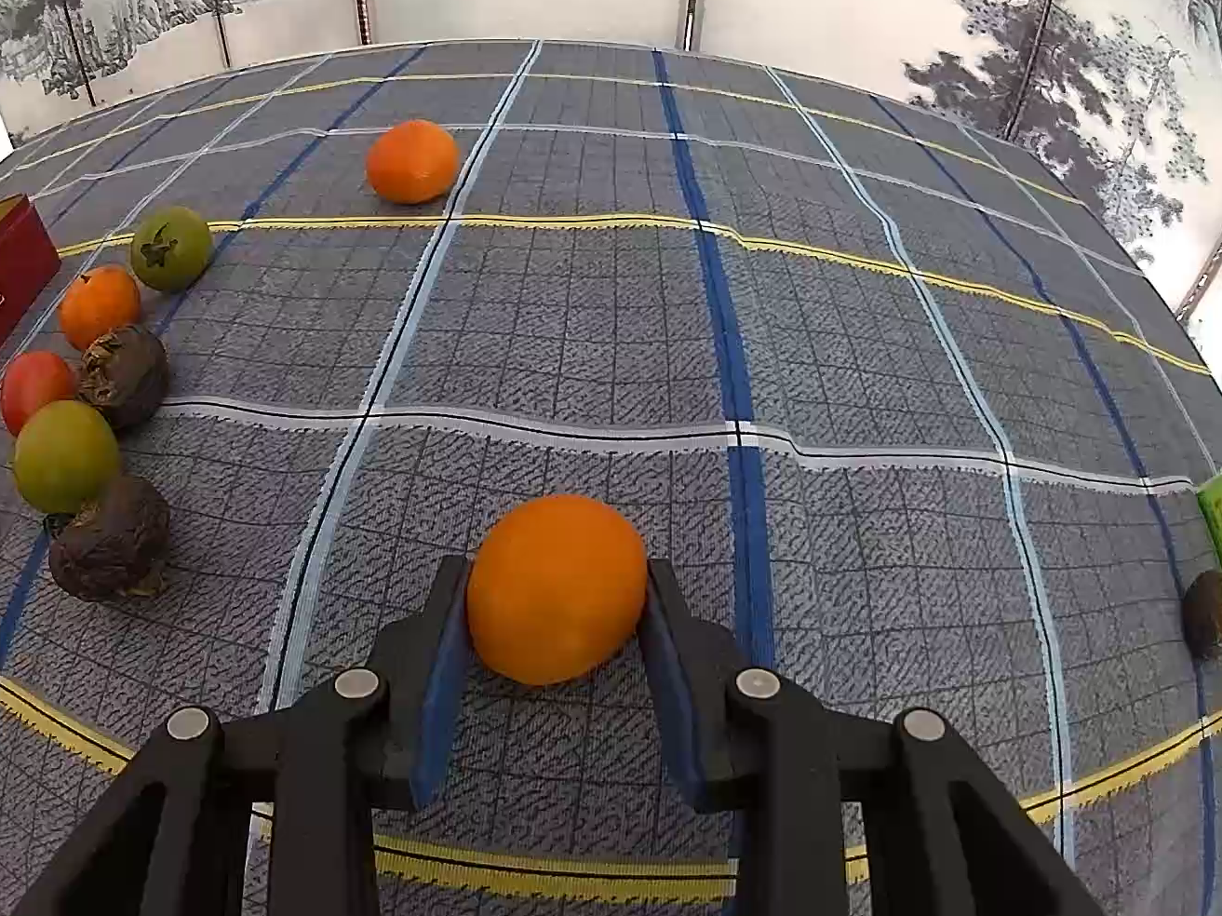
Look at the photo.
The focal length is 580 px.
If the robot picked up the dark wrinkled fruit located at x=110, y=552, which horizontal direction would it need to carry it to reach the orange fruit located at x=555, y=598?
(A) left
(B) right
(B) right
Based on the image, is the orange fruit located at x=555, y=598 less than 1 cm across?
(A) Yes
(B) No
(B) No
